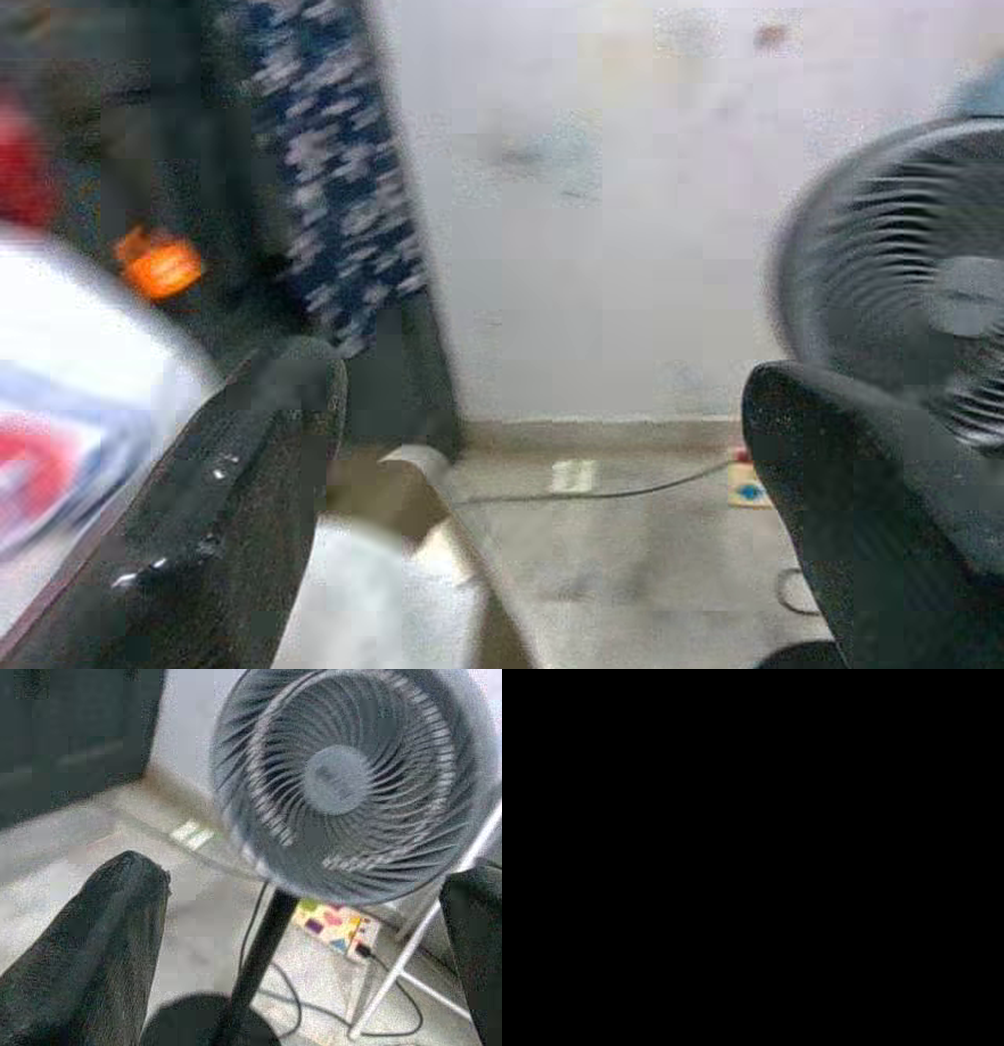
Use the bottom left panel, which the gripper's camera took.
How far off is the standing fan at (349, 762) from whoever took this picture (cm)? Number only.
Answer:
42.3
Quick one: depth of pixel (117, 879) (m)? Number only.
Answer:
0.085
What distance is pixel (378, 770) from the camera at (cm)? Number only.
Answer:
41.6
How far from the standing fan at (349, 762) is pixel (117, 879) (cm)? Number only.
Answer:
36.8
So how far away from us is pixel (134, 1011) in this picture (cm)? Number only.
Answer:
8.3
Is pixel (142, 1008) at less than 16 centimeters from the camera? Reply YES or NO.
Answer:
YES
